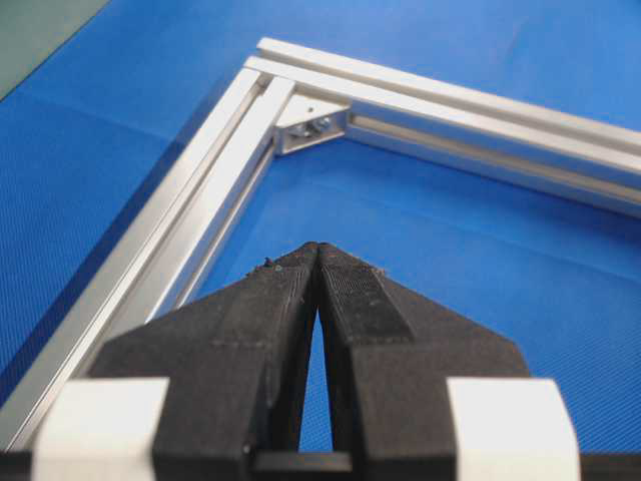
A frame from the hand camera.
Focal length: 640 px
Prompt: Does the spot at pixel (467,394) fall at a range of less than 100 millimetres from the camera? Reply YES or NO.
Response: YES

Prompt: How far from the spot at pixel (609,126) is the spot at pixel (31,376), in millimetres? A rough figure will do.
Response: 261 millimetres

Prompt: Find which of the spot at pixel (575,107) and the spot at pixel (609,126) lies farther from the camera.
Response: The spot at pixel (575,107)

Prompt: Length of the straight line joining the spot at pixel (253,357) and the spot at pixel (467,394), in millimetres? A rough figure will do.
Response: 25 millimetres

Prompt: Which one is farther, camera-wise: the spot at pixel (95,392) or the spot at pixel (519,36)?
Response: The spot at pixel (519,36)

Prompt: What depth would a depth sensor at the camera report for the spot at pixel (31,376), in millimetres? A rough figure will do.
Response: 199 millimetres

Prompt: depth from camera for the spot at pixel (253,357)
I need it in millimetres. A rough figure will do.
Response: 75 millimetres

